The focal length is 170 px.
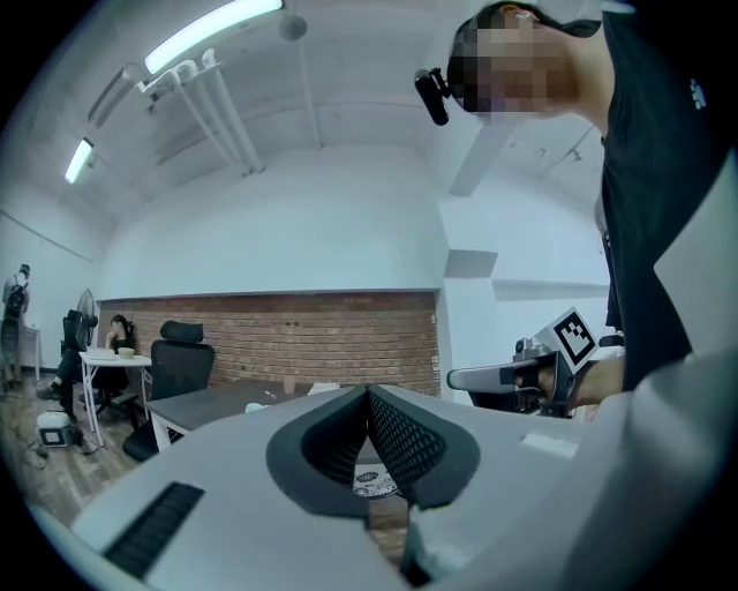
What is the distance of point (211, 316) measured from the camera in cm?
127.7

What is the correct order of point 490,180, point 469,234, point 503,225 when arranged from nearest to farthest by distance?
point 469,234
point 503,225
point 490,180

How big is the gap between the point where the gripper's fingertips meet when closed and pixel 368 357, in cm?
118.0

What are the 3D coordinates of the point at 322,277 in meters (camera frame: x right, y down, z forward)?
(-0.324, -0.149, 1.219)

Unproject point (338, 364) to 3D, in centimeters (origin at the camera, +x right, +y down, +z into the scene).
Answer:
(-21.3, 47.5, 121.3)

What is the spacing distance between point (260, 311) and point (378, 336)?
97.5cm

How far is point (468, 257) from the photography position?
109.3 centimetres

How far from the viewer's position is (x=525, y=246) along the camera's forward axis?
4.229 ft

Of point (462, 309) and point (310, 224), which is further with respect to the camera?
point (310, 224)

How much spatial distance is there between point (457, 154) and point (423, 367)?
1.60 m

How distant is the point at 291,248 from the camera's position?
1.27 metres

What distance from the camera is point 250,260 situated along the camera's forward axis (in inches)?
49.31

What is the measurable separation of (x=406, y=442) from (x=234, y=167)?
2469mm

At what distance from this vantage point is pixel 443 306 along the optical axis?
1190mm

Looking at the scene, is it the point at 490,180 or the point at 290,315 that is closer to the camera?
the point at 290,315

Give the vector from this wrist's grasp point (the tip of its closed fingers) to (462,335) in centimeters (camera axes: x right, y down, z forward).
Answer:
(62.5, 19.2, 96.3)

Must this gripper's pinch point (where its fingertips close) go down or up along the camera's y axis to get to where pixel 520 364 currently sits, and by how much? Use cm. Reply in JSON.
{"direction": "down", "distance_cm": 2.2}

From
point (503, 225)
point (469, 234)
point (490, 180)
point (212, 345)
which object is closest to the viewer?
point (469, 234)

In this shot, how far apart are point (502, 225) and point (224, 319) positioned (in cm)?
263.7

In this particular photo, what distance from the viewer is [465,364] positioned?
1.02 meters

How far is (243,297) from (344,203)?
1.18 meters

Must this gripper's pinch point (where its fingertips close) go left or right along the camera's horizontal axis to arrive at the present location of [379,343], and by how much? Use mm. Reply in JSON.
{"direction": "right", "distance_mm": 80}

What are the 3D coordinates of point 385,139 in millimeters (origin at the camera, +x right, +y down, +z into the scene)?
(200, -1795, 1565)

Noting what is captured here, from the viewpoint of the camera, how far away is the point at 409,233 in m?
1.31

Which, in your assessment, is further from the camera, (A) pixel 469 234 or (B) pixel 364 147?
(B) pixel 364 147

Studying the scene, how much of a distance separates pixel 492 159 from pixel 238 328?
2.32m

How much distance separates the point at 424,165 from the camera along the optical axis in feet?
5.00
